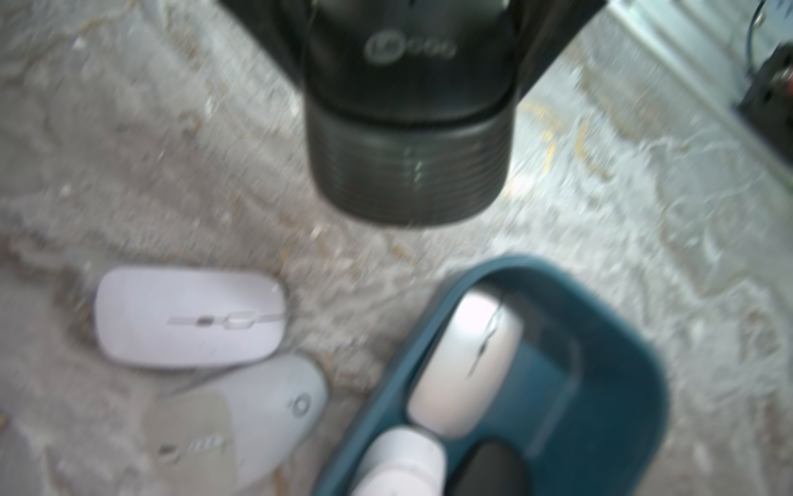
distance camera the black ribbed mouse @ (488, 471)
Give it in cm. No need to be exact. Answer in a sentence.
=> From the lens, the black ribbed mouse @ (488, 471) is about 21 cm away.
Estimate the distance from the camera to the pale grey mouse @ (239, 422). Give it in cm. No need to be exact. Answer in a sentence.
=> Seen from the camera, the pale grey mouse @ (239, 422) lies at a depth of 17 cm.
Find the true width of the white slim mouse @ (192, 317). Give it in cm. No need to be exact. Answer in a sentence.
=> The white slim mouse @ (192, 317) is roughly 6 cm across.
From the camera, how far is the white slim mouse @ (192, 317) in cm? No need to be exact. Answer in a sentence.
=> The depth of the white slim mouse @ (192, 317) is 17 cm.
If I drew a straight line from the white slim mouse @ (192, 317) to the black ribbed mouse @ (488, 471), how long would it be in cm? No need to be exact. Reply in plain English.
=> Straight-line distance, the white slim mouse @ (192, 317) to the black ribbed mouse @ (488, 471): 23 cm.
